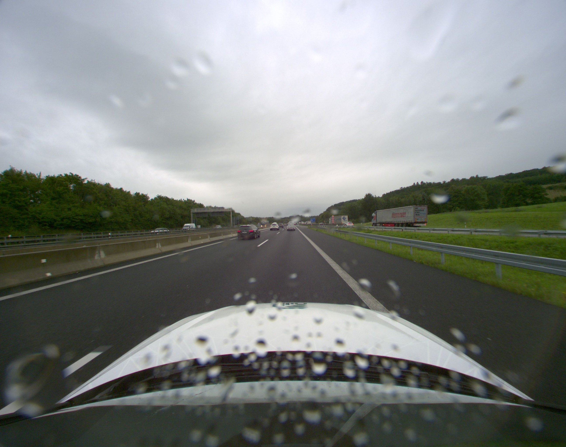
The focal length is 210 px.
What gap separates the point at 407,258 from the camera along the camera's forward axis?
29.8 ft

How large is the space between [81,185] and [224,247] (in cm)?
5813

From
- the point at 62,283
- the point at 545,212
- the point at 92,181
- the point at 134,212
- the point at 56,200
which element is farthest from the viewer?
the point at 134,212

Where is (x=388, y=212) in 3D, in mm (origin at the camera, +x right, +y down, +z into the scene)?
(22005, -2113, 45929)

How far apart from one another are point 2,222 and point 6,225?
0.88 meters

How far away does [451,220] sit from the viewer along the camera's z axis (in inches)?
1709

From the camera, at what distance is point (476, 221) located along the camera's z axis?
124 feet

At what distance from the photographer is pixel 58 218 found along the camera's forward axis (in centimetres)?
3940

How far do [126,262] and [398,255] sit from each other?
39.0ft

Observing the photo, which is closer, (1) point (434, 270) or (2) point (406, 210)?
(1) point (434, 270)

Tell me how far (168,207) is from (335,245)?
252 feet

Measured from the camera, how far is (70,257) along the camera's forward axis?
705 centimetres

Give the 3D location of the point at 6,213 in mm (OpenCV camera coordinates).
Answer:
(-44929, -1452, 33923)

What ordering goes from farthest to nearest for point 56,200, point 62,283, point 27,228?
point 56,200, point 27,228, point 62,283

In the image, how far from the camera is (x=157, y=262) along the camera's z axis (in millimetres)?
8898

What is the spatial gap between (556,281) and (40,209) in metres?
59.3

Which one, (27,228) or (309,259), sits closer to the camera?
(309,259)

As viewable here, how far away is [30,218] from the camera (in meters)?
36.6

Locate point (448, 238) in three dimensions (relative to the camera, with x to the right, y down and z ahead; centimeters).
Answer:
(899, 88, 1177)

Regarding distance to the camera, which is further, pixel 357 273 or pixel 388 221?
pixel 388 221

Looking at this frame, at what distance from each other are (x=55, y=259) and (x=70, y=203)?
170 ft

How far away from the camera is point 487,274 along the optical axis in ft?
18.6

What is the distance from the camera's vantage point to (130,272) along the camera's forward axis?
6.91 meters
